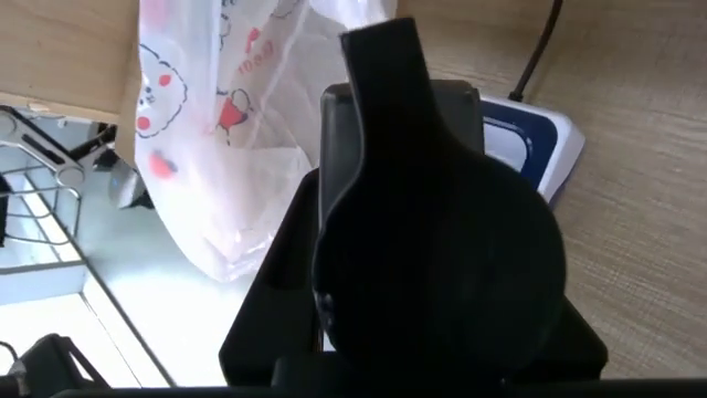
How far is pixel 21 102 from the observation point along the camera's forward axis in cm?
53.1

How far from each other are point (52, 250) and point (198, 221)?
10.011ft

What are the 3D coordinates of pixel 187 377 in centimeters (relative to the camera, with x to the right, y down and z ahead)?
(-82.9, 89.7, 179.2)

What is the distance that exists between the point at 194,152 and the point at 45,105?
1.274 feet

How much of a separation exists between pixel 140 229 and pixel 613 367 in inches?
92.81

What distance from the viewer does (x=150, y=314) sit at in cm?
200.7

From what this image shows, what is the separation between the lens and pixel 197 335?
1752mm

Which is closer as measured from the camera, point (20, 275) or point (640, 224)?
point (640, 224)

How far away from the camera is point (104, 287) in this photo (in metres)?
2.35

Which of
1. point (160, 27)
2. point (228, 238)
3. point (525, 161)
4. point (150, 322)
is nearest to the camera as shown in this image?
point (525, 161)

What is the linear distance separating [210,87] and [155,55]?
0.165 ft

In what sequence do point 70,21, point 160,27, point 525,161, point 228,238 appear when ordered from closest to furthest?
point 525,161 → point 160,27 → point 228,238 → point 70,21

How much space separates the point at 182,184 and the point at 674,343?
0.38 m

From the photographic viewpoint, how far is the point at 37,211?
2.84 metres

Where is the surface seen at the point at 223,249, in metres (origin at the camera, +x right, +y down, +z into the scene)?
(-0.119, 0.047, 0.333)

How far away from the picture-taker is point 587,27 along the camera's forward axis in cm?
22.3

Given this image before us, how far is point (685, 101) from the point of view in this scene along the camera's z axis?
0.20m

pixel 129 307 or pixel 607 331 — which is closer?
pixel 607 331

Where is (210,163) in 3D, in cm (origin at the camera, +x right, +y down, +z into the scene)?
(-14.4, -3.6, 36.4)

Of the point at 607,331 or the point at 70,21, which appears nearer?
the point at 607,331

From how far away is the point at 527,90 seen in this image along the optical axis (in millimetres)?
243

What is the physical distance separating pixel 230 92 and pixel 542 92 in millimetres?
316

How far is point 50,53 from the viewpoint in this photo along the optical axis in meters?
0.53
